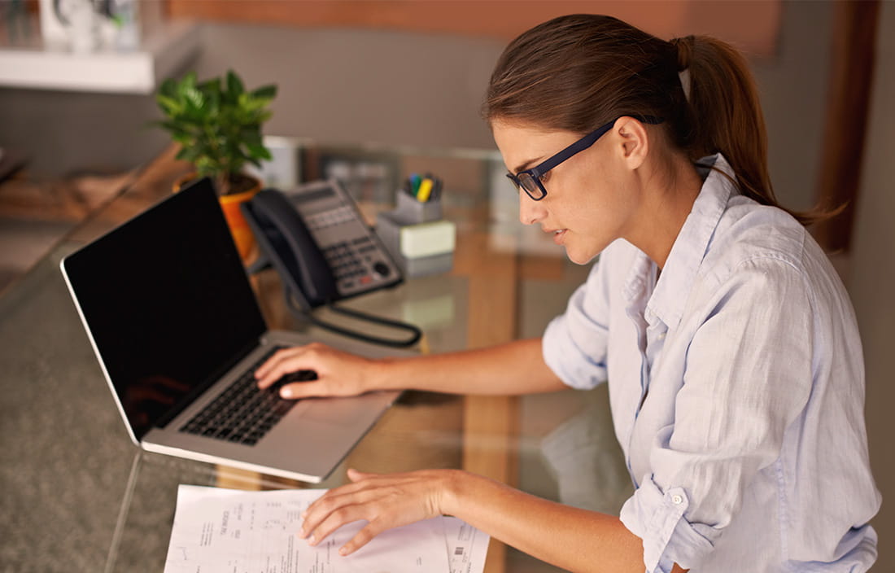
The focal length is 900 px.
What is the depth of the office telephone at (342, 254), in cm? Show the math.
Opposite edges: (299, 186), (399, 348)
Actual size parallel to the image plane ≈ 33.1 cm
Apparent size = √((399 - 299)² + (348 - 186)²) = 190 px
Distance from the camera = focal length · actual size / apparent size = 900 · 33.1 / 190 = 156.8 cm
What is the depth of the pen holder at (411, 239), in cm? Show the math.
Opposite edges: (407, 193), (407, 278)
Actual size parallel to the image plane ≈ 15.5 cm
Apparent size = 278 - 193 = 85 px
Distance from the camera = focal length · actual size / apparent size = 900 · 15.5 / 85 = 164.1 cm
